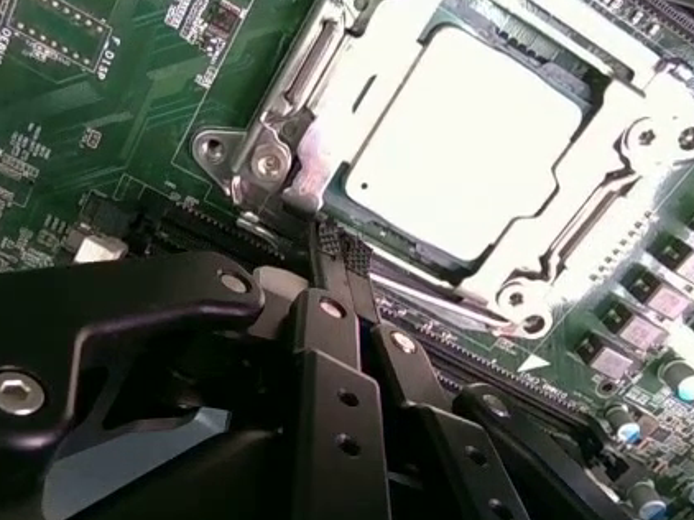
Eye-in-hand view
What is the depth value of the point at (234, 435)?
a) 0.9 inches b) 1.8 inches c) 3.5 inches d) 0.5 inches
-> c
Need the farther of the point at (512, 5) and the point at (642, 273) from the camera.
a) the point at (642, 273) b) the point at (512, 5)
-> a
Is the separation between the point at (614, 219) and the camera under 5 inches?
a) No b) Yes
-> a
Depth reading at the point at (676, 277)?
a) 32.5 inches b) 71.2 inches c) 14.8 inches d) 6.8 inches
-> d
